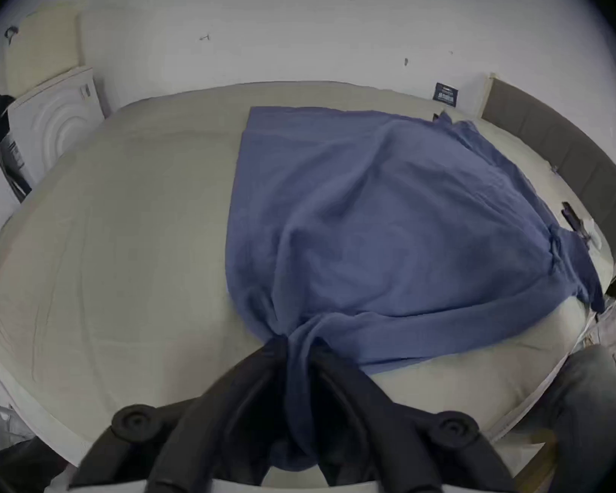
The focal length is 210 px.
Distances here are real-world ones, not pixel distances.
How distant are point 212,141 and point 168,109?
41.0cm

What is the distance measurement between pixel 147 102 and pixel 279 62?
63.1 centimetres

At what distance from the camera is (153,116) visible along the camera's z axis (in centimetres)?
42.9

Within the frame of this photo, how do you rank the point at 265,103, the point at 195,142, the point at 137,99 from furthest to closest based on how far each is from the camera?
the point at 137,99 > the point at 265,103 > the point at 195,142

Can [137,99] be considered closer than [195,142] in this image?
No

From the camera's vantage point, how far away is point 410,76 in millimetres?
815

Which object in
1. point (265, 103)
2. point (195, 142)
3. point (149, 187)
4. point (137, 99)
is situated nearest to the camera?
point (149, 187)

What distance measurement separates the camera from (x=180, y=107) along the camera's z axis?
461mm

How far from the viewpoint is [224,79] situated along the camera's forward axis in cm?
75.8

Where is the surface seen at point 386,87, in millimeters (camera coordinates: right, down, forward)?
(414, -818, 865)

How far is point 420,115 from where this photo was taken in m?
0.508

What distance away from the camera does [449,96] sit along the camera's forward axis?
88.0 cm

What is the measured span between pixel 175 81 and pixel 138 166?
0.909m

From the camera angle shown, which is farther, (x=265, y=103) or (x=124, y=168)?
(x=265, y=103)

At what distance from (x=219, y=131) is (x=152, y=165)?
0.124 meters

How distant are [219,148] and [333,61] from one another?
917mm

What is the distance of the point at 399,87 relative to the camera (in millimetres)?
865

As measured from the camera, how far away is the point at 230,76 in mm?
753

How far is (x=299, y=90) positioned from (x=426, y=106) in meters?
0.513

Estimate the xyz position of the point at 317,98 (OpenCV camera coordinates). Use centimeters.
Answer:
(2.9, -39.7, 48.9)

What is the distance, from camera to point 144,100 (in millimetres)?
697

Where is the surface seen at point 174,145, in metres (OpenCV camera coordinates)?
(-0.213, -0.164, 0.276)
